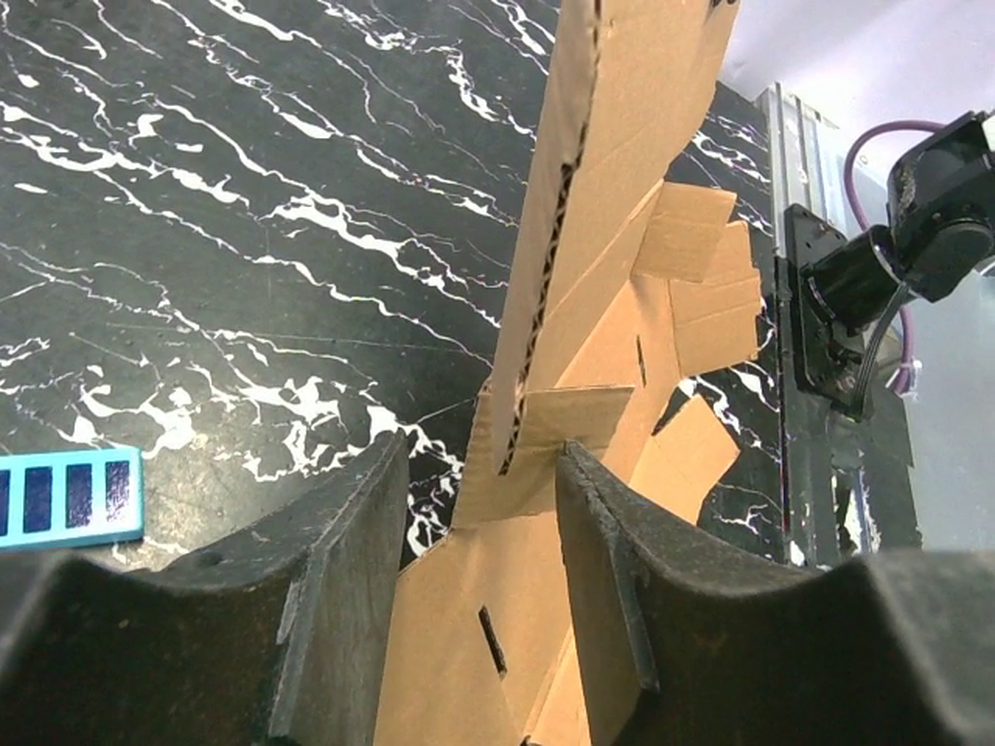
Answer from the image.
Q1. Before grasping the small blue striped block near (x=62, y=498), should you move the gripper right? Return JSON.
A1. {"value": false}

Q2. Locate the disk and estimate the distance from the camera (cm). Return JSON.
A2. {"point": null, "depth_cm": null}

